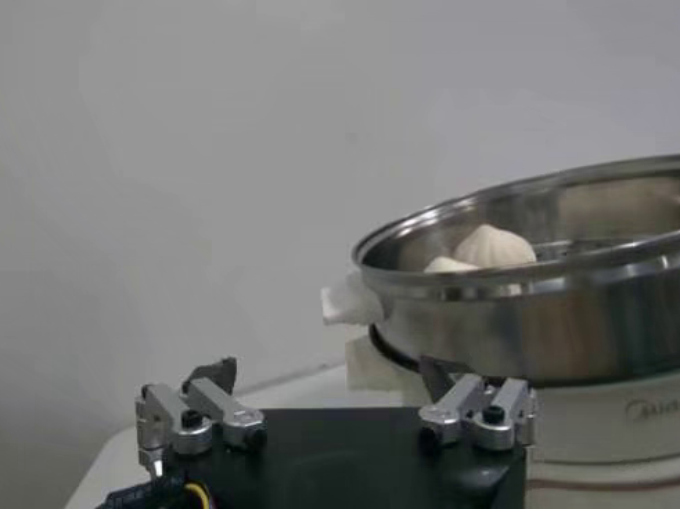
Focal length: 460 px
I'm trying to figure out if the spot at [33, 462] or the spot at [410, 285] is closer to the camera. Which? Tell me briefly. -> That would be the spot at [410, 285].
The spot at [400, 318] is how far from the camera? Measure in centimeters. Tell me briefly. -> About 31.3 centimeters.
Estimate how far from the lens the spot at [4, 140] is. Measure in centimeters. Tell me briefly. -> 57.0 centimeters.
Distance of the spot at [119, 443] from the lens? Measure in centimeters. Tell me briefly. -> Roughly 63.0 centimeters from the viewpoint.
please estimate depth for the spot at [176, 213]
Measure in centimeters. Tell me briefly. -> 62.3 centimeters, roughly.
